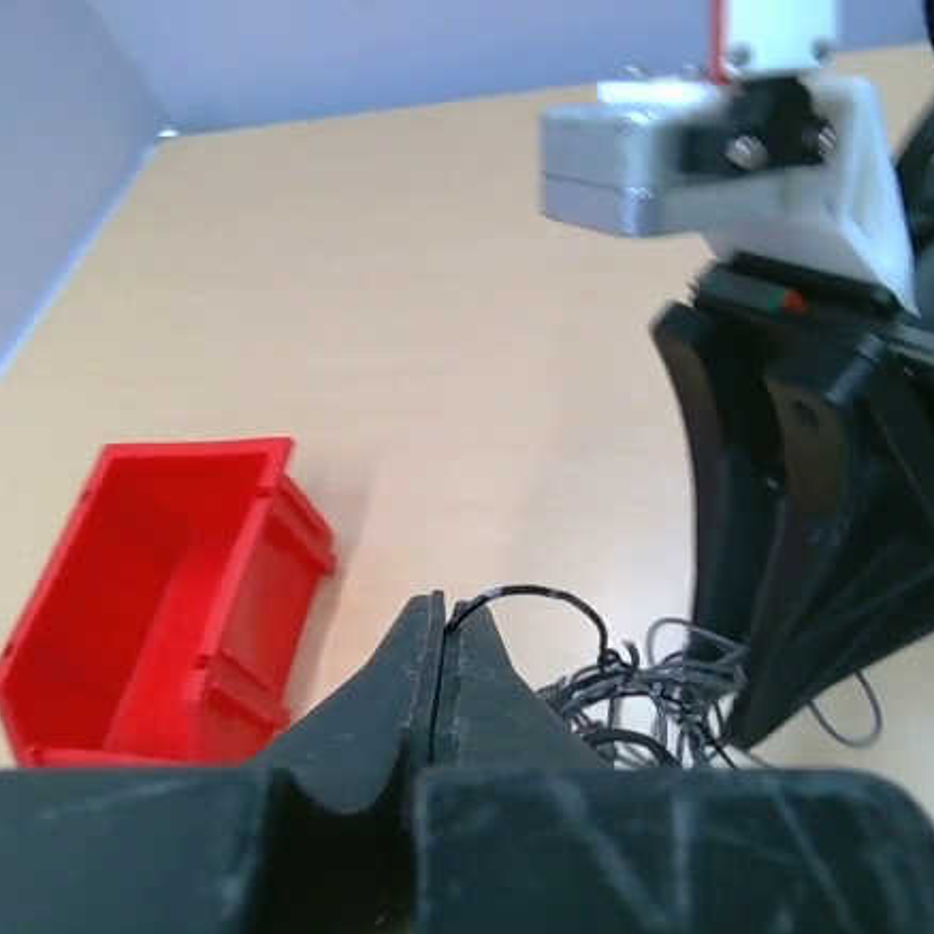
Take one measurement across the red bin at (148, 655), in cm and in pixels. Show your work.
Physical span ≈ 13.8 cm
Edge pixels: (26, 606), (312, 599)
Span in pixels = √((312 − 26)² + (606 − 599)²) = 286 px
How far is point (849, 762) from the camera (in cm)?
34.1
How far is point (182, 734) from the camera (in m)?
0.433
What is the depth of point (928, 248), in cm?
19.9
